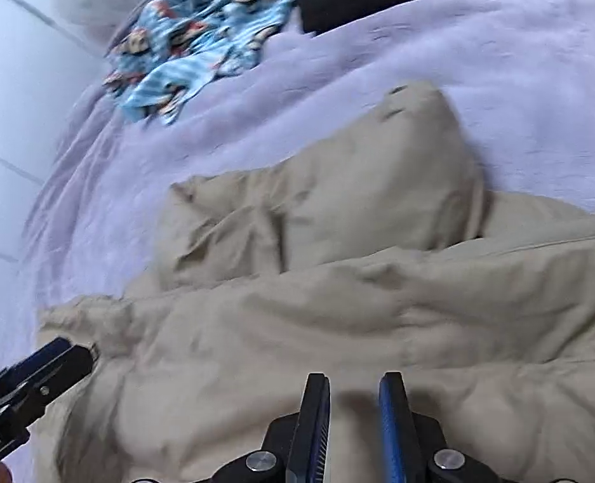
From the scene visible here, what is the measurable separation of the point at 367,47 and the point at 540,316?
0.27 metres

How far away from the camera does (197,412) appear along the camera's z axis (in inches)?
6.27

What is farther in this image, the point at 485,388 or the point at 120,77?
the point at 120,77

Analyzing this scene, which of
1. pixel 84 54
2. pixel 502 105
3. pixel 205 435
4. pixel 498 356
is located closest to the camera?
pixel 498 356

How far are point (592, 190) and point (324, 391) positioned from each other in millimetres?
164

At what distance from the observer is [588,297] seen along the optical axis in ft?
0.36

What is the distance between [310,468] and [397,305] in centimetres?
7.6

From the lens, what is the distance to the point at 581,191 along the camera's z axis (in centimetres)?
15.9

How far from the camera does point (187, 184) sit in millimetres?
301

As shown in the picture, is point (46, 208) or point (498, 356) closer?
point (498, 356)

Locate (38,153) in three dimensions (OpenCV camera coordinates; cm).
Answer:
(-118.8, -43.0, 147.3)

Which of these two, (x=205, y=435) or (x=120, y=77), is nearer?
(x=205, y=435)

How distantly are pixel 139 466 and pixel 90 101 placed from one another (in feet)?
3.14

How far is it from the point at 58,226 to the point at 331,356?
660 millimetres

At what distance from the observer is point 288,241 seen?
193 millimetres

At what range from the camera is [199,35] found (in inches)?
21.17

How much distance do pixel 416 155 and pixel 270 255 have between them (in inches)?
3.46

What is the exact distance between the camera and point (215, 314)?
0.17 meters

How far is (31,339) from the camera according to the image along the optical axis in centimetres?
56.1

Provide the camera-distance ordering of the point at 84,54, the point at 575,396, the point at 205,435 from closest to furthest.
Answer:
1. the point at 575,396
2. the point at 205,435
3. the point at 84,54

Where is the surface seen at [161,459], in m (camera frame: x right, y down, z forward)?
(-0.072, 0.105, 0.166)

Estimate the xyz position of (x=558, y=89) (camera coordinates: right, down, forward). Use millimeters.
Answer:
(151, -98, 185)

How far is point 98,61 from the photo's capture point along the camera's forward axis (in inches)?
66.47
